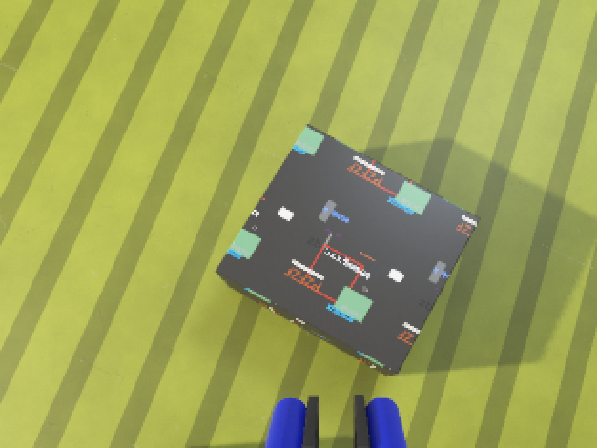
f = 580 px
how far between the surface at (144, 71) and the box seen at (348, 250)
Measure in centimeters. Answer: 22.8 centimeters.
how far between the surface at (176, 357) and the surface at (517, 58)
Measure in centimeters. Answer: 35.7 centimeters.
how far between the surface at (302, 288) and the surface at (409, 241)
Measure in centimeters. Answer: 7.6 centimeters.
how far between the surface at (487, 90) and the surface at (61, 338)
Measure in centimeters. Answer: 37.3 centimeters.
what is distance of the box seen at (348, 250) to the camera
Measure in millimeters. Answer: 370 millimeters.
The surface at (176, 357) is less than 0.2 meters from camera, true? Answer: No.
